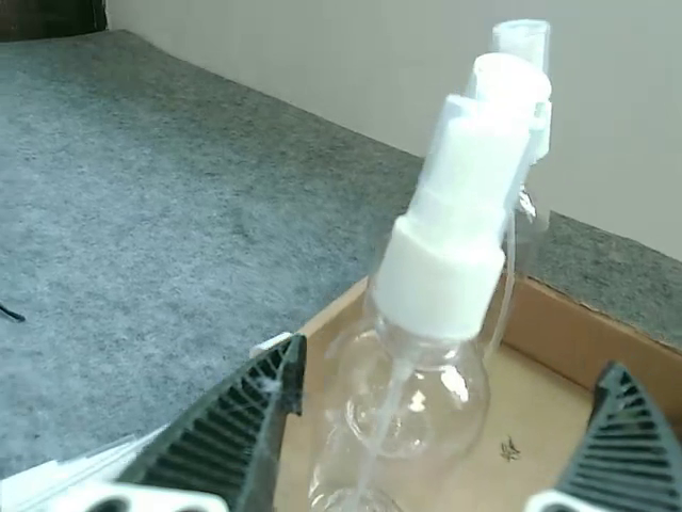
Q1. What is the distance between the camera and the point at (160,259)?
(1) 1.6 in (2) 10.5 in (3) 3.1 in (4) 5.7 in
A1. 2

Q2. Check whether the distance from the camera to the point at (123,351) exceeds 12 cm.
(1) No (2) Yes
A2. 2

